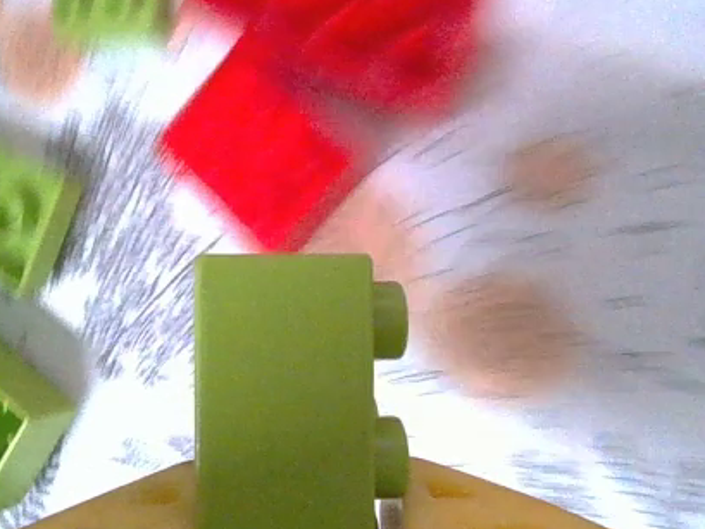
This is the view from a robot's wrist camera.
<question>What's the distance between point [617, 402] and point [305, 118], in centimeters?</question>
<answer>My estimate is 9.0 cm.</answer>
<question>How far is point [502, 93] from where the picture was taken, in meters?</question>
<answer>0.156 m or so.</answer>
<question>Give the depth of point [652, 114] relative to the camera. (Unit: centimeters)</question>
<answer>The camera is 15.0 cm from point [652, 114].</answer>
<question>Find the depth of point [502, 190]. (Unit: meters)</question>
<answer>Estimated at 0.156 m.</answer>
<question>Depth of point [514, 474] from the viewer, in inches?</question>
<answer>6.0 in from the camera.</answer>
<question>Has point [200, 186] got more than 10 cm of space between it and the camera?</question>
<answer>Yes</answer>
